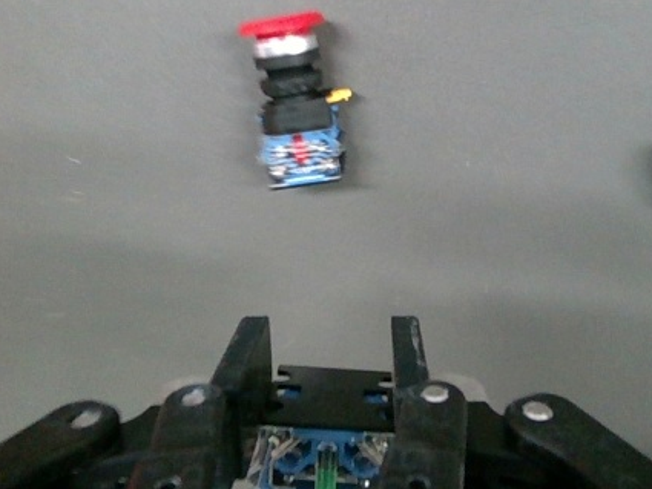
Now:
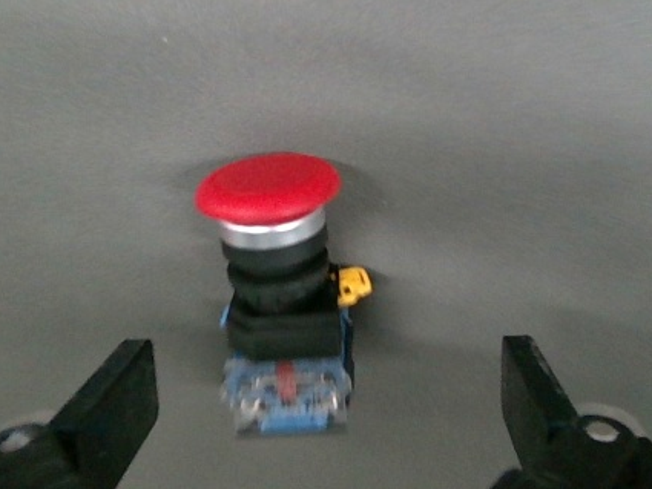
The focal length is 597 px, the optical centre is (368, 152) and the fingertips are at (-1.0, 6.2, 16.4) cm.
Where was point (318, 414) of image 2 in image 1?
[321, 171]
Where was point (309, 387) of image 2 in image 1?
[314, 152]
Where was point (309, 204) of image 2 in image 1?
[304, 27]
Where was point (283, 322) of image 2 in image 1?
[293, 106]
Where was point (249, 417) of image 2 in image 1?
[278, 176]
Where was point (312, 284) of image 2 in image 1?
[310, 82]
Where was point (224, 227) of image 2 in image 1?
[254, 46]
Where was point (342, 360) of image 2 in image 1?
[334, 134]
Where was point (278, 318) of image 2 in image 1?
[290, 102]
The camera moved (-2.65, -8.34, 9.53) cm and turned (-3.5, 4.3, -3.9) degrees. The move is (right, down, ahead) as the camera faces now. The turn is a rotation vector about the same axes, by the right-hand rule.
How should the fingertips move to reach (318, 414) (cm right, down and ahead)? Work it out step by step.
In image 1: (321, 171)
Lens distortion: small
Without the rotation = (321, 171) rotated by (3.5, -4.3, 3.9) degrees = (276, 130)
Parallax in y = 130 - 414 = -284 px
Pixels from centre = 130 - 152 = -22 px
Depth = (focal length * move down - pixels from centre * move ahead) / parallax = (597 * (-8.34) - (-22) * 9.53) / (-284) = (-4978.98 - (-209.66)) / (-284) = -4769.32 / (-284) = 16.8 cm
Right of the camera = (x - centre x) * depth / focal length = (318 - 368) * 16.8 / 597 = -1.4 cm
Down from the camera = (y - centre y) * depth / focal length = (414 - 152) * 16.8 / 597 = 7.4 cm
Offset = (right, down, depth) - fingertips = (-1.4, 7.4, 16.8) - (-1.0, 6.2, 16.4) = (-0.4, 1.2, 0.4) cm
Between the fingers? maybe
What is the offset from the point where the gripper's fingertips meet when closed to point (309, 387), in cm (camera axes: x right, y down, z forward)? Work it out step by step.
In image 1: (314, 152)
Lens distortion: small
Without the rotation = (314, 152) rotated by (3.5, -4.3, 3.9) degrees = (270, 110)
Parallax in y = 110 - 387 = -277 px
Pixels from centre = 110 - 152 = -42 px
Depth = (focal length * move down - pixels from centre * move ahead) / parallax = (597 * (-8.34) - (-42) * 9.53) / (-277) = (-4978.98 - (-400.26)) / (-277) = -4578.72 / (-277) = 16.5 cm
Right of the camera = (x - centre x) * depth / focal length = (309 - 368) * 16.5 / 597 = -1.6 cm
Down from the camera = (y - centre y) * depth / focal length = (387 - 152) * 16.5 / 597 = 6.5 cm
Offset = (right, down, depth) - fingertips = (-1.6, 6.5, 16.5) - (-1.0, 6.2, 16.4) = (-0.6, 0.3, 0.1) cm
Between the fingers? yes
